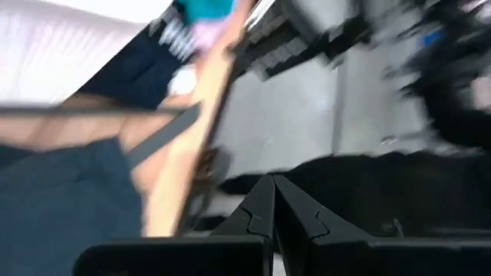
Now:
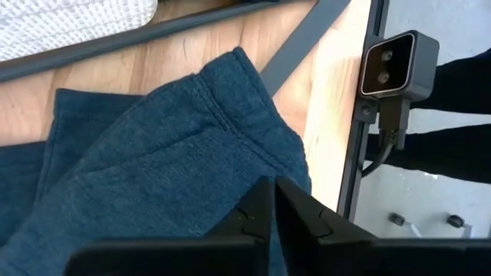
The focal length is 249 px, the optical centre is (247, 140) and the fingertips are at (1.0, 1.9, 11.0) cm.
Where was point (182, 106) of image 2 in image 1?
[69, 163]
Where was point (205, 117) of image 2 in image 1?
[84, 172]
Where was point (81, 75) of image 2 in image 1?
out of view
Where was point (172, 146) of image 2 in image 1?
[56, 187]
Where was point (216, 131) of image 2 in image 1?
[89, 180]
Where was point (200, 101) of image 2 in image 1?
[83, 162]
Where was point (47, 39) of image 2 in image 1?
out of view
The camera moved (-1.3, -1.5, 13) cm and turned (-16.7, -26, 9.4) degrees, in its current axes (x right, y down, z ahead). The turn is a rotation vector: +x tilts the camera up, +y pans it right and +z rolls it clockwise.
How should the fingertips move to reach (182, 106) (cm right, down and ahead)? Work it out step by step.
Same point in image 1: (69, 163)
Lens distortion: small, but the shift is too small to rely on once the turn is undone
Estimated depth ≈ 15.8 cm
Right of the camera = (x − centre x) × depth ÷ focal length = (182 − 247) × 15.8 ÷ 249 = -4.1 cm
Down from the camera = (y − centre y) × depth ÷ focal length = (106 − 140) × 15.8 ÷ 249 = -2.2 cm
Offset = (right, down, depth) − fingertips = (-4.1, -2.2, 15.8) − (1.0, 1.9, 11.0) = (-5.1, -4.1, 4.8) cm
Between the fingers? no
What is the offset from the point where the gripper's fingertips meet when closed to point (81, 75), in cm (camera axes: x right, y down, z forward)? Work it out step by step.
Same point in image 1: out of view, so can't triangulate
Estimated depth ≈ 17.4 cm
Right of the camera = (x − centre x) × depth ÷ focal length = (81 − 247) × 17.4 ÷ 249 = -11.6 cm
Down from the camera = (y − centre y) × depth ÷ focal length = (75 − 140) × 17.4 ÷ 249 = -4.5 cm
Offset = (right, down, depth) − fingertips = (-11.6, -4.5, 17.4) − (1.0, 1.9, 11.0) = (-12.6, -6.4, 6.4) cm
Between the fingers? no
